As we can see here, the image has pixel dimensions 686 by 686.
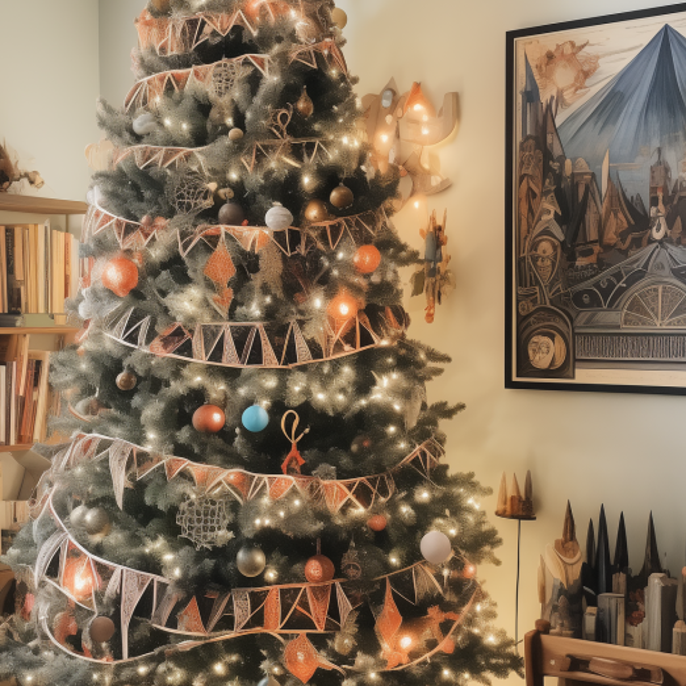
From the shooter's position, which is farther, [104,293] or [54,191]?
[54,191]

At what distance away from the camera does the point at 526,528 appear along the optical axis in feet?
11.4

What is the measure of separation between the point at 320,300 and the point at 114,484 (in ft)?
2.34

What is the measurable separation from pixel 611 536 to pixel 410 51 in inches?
63.8

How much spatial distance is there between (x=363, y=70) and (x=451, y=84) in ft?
1.09

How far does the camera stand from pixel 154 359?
9.73 feet

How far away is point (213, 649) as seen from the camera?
288 cm

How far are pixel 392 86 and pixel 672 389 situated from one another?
130cm

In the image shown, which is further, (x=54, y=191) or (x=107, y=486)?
(x=54, y=191)

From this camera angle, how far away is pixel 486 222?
11.6ft

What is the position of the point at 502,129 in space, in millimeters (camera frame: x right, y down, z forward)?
(478, -644, 3499)

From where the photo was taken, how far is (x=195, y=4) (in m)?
3.13

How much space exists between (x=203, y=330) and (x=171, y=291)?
15 cm

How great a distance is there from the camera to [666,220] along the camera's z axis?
10.5ft

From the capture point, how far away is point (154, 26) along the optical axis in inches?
126

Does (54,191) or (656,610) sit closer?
(656,610)

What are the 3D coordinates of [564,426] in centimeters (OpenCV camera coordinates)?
(64, 24, 339)

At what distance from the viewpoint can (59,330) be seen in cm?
394

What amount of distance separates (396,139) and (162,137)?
88cm

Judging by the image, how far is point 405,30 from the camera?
3.68 meters

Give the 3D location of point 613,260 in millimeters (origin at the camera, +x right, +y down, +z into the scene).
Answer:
(753, -230, 3270)
